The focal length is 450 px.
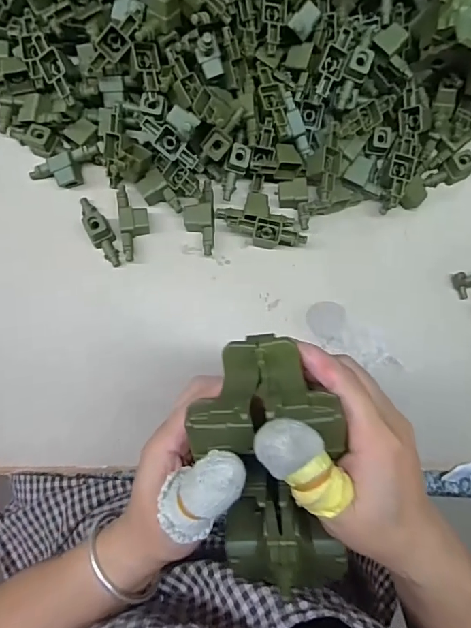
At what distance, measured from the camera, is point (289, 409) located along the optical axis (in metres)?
0.224

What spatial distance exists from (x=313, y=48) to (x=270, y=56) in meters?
0.036

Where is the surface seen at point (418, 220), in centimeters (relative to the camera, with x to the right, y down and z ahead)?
(16.9, -8.7, 41.9)

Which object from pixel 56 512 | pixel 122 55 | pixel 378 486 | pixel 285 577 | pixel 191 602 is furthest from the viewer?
pixel 56 512

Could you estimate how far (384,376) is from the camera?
0.394 meters

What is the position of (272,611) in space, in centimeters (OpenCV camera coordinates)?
(2.3, 18.8, 28.5)

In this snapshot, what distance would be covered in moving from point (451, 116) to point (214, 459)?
373 mm

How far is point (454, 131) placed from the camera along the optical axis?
0.408m

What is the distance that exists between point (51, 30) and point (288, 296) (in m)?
0.307

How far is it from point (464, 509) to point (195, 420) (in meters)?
1.340

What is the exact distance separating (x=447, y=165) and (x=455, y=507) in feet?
3.855

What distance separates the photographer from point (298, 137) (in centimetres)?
39.5

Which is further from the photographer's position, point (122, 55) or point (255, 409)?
point (122, 55)

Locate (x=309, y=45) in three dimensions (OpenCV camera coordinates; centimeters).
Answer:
(6.2, -22.3, 37.7)

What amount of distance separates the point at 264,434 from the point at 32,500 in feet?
1.381

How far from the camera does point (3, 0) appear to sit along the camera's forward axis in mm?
402

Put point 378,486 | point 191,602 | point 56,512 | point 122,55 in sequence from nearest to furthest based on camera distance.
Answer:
point 378,486, point 191,602, point 122,55, point 56,512

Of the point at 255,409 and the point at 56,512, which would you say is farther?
the point at 56,512

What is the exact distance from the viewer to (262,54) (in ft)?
1.255

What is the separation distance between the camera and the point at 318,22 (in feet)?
1.236

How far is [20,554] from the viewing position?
0.519 meters

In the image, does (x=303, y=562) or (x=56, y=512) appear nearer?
(x=303, y=562)

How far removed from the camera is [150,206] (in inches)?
15.88
